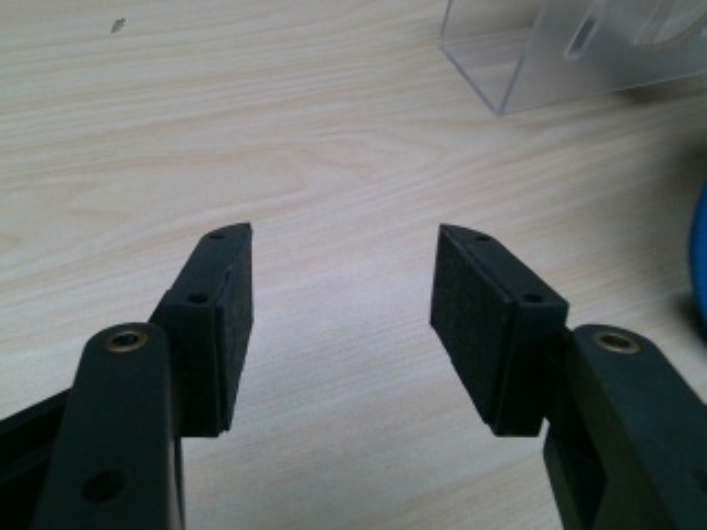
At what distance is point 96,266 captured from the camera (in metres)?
0.173

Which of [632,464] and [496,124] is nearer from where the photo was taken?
[632,464]

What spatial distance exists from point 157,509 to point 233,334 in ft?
0.140

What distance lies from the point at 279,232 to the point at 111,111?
0.362 ft

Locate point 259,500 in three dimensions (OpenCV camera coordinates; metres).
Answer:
(-0.027, 0.068, 0.136)

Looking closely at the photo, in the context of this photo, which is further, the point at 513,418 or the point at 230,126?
the point at 230,126

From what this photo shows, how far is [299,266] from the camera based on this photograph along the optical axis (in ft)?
0.600

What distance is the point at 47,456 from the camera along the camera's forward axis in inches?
2.44

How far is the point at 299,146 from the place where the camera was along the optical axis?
0.220 m

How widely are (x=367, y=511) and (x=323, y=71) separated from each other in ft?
0.686

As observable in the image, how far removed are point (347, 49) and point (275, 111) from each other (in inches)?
2.62

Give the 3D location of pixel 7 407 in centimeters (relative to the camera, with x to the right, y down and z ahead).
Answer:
(-10.9, 4.5, 14.1)

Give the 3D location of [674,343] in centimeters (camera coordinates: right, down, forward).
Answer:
(11.6, 2.8, 18.2)

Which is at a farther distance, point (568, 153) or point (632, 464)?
point (568, 153)

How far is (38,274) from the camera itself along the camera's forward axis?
0.168 metres

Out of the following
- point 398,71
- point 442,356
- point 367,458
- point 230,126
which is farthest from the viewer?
point 398,71

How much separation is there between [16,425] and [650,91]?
314mm

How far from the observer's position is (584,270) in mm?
196

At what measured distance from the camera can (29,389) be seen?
0.145m

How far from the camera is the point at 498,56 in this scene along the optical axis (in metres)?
0.272

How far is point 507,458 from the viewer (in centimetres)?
15.2

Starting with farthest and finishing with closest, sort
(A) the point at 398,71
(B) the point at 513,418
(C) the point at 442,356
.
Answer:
(A) the point at 398,71, (C) the point at 442,356, (B) the point at 513,418

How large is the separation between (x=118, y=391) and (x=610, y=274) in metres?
0.190
